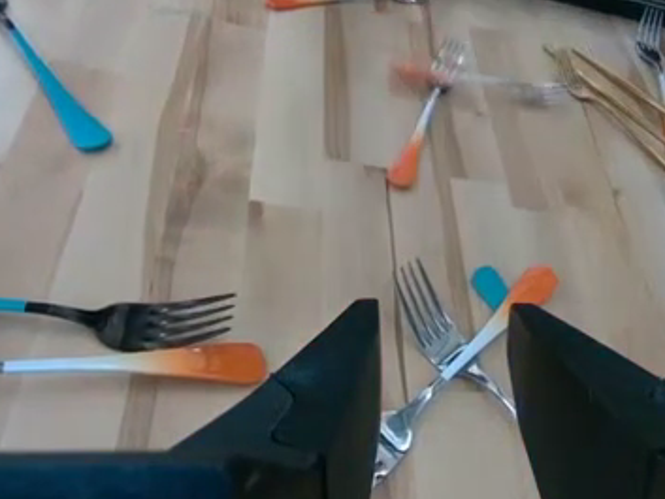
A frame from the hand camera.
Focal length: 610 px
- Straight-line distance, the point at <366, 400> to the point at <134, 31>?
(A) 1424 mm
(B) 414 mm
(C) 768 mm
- B
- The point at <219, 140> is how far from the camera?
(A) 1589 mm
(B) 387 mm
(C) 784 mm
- B
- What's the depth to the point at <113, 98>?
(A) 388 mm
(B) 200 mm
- A
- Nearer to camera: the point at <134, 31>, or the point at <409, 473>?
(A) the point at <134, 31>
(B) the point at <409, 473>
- B
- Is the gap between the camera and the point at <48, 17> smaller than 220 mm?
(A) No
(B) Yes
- A
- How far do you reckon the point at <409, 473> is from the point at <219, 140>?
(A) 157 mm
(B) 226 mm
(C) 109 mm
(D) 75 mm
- B
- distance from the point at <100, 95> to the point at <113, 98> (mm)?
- 8 mm
